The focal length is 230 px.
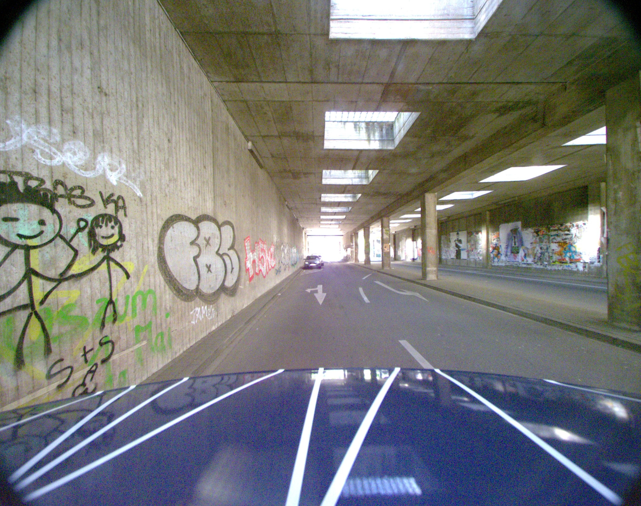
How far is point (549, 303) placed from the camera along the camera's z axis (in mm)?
6629

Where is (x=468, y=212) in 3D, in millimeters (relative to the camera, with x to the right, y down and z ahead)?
(12881, -3816, 19808)

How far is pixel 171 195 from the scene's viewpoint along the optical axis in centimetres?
328

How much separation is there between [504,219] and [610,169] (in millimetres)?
14979

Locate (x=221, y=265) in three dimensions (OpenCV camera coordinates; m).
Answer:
(-2.16, 0.22, 4.85)

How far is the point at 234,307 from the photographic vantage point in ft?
18.1

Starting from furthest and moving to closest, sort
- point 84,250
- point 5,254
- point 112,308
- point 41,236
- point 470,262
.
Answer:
point 470,262, point 112,308, point 84,250, point 41,236, point 5,254

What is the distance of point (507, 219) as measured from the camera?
1595 cm

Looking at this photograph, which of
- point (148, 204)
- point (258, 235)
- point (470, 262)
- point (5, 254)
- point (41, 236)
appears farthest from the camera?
point (470, 262)

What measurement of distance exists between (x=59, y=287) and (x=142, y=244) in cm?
95

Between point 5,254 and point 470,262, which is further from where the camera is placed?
point 470,262

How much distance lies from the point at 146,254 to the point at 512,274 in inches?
714

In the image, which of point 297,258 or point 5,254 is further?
point 297,258

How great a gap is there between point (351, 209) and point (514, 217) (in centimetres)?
1111

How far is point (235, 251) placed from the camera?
5699mm

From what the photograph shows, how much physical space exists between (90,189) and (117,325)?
4.53ft

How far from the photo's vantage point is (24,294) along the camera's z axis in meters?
1.63

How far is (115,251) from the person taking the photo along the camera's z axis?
7.83 ft

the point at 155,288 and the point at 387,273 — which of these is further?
the point at 387,273

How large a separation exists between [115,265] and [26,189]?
924 millimetres

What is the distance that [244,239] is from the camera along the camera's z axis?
6.43 m

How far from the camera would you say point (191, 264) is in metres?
3.73

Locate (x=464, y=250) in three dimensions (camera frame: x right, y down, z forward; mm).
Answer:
(13221, -487, 20851)
